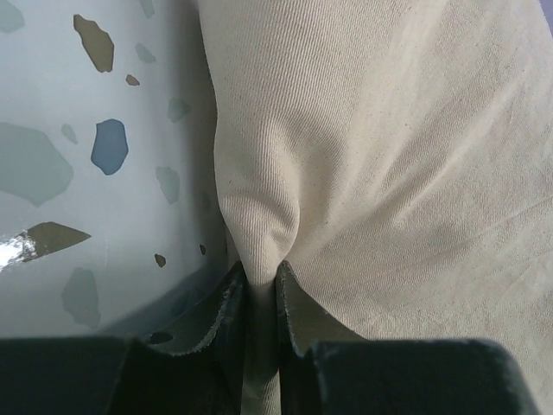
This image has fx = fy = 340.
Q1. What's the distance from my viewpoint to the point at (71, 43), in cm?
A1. The depth is 8.0 centimeters.

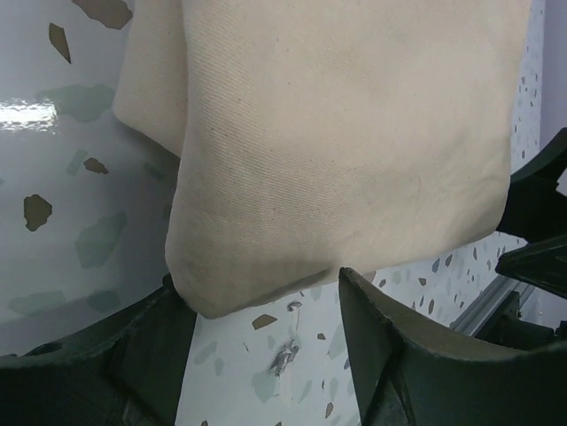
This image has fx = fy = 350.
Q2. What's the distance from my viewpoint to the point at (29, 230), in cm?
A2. The depth is 11.8 centimeters.

